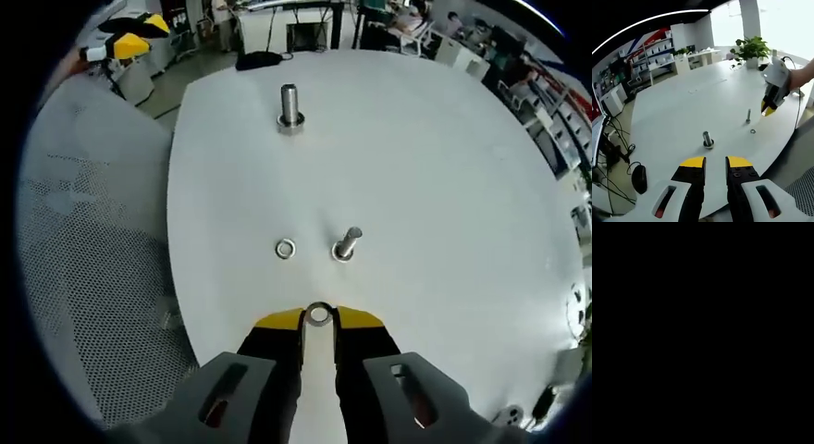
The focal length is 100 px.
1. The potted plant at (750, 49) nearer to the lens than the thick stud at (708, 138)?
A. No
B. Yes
A
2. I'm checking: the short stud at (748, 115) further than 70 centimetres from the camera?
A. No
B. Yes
A
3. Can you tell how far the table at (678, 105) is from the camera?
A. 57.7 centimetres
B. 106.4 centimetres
A
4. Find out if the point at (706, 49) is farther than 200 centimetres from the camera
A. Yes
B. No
A
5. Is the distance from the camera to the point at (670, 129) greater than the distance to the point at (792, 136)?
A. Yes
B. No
A
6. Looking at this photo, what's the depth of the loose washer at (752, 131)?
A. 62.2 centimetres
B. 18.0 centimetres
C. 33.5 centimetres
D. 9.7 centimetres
C
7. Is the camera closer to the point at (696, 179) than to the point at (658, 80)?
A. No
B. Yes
B
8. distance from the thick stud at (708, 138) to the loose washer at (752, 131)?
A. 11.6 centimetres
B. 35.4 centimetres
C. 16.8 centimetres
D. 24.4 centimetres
C
